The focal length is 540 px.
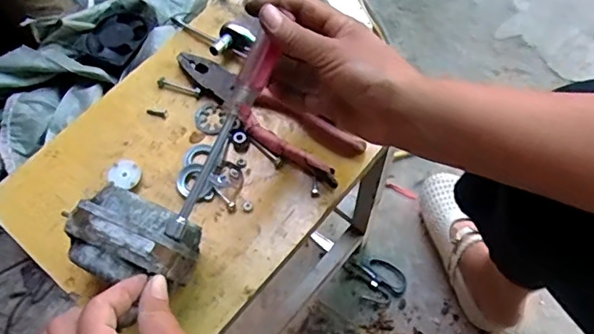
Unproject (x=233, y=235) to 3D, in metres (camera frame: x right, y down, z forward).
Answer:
(-0.053, 0.057, 0.449)

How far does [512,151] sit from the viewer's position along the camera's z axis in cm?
35.2

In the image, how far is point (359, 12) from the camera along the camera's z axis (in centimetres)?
109.8

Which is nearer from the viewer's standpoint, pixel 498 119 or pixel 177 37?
pixel 498 119

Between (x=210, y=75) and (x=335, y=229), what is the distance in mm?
484

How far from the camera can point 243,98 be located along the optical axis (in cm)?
37.9

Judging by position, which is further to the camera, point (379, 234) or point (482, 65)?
point (482, 65)

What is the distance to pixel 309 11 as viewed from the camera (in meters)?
0.398

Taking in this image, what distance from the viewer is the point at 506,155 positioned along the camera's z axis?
0.354m

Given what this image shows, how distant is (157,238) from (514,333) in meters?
0.654

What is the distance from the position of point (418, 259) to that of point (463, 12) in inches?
22.43

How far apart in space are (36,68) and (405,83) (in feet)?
2.577

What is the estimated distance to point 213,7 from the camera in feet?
1.810

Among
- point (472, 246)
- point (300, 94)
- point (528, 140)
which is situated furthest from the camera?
point (472, 246)

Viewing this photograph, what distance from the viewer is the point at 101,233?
363 mm

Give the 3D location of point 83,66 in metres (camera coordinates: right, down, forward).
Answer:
(-0.368, -0.173, 0.932)

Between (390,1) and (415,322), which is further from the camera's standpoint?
(390,1)

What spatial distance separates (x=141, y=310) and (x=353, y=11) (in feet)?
2.904

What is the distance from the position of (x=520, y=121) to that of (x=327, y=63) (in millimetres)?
132

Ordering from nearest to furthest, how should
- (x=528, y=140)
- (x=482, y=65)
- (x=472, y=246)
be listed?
1. (x=528, y=140)
2. (x=472, y=246)
3. (x=482, y=65)

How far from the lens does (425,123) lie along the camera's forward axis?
354 millimetres

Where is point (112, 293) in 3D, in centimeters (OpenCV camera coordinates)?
(-11.5, 7.9, 33.5)

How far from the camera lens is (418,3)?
1147 mm
